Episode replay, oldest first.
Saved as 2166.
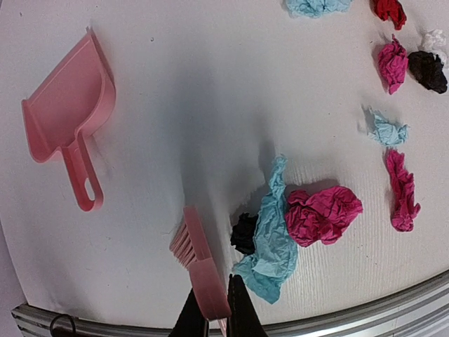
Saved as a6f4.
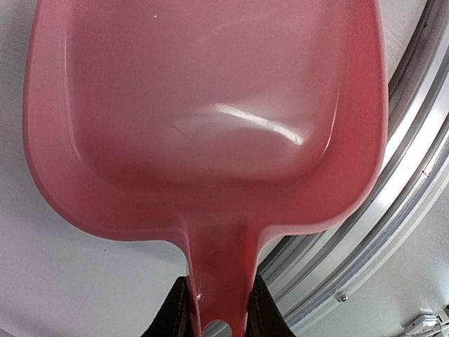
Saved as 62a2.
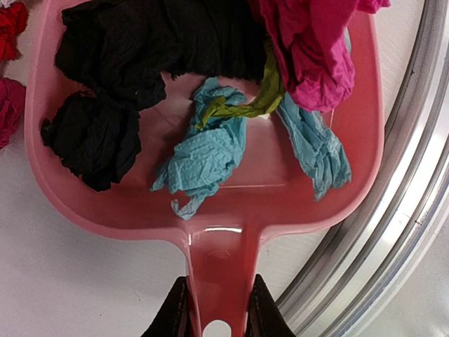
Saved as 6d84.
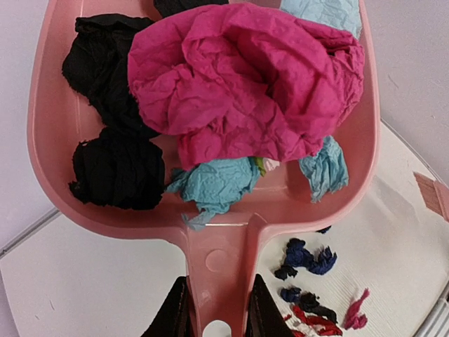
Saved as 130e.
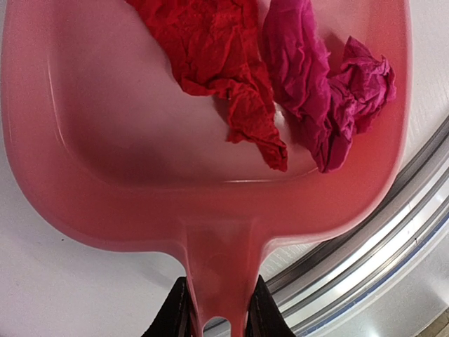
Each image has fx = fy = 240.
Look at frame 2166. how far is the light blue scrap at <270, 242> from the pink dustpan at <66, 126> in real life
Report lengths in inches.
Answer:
approx. 10.1 inches
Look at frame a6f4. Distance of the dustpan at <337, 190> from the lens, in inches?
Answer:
approx. 3.4 inches
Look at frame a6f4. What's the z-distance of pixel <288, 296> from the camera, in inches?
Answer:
approx. 6.5 inches
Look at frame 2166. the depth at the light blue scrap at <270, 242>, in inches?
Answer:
approx. 7.5 inches
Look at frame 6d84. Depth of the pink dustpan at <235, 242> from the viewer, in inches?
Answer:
approx. 2.9 inches
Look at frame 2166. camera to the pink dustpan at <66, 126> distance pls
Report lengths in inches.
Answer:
approx. 9.6 inches
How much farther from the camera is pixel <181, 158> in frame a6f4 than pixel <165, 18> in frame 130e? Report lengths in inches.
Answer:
1.5 inches
